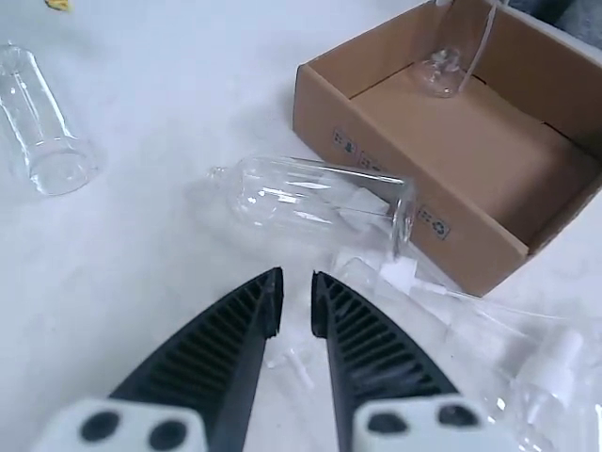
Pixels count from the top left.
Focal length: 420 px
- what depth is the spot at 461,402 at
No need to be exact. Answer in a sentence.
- The range from the camera to the spot at 461,402 is 0.08 m.
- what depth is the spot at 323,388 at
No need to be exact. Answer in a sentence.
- The range from the camera to the spot at 323,388 is 0.20 m.
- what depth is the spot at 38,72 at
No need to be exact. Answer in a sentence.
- The range from the camera to the spot at 38,72 is 0.30 m.
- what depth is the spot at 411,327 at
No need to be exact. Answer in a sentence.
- The range from the camera to the spot at 411,327 is 0.22 m.
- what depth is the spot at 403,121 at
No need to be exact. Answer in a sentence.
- The range from the camera to the spot at 403,121 is 0.30 m.
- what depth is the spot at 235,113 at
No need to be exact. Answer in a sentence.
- The range from the camera to the spot at 235,113 is 0.30 m.
